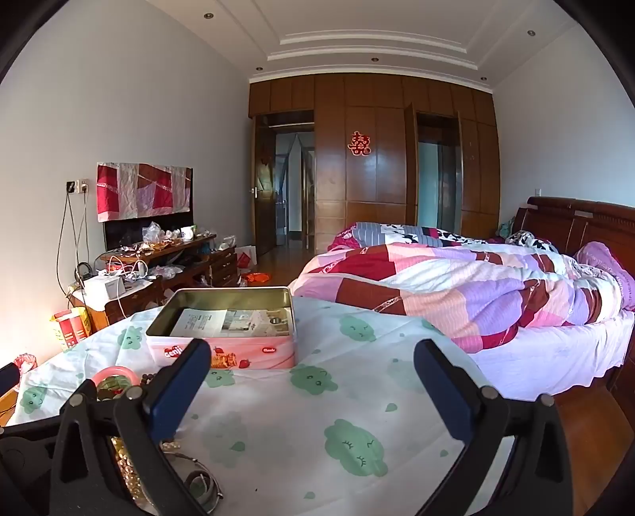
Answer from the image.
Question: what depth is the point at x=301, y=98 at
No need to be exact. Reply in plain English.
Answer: The camera is 2.8m from the point at x=301, y=98.

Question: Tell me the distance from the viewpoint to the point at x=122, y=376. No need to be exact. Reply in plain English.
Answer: Roughly 0.2m.

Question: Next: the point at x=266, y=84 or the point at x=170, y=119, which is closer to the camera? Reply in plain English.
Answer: The closer one is the point at x=170, y=119.

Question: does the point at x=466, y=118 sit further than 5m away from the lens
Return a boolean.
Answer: false

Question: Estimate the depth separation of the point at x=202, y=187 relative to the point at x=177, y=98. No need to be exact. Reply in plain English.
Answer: About 0.6m.

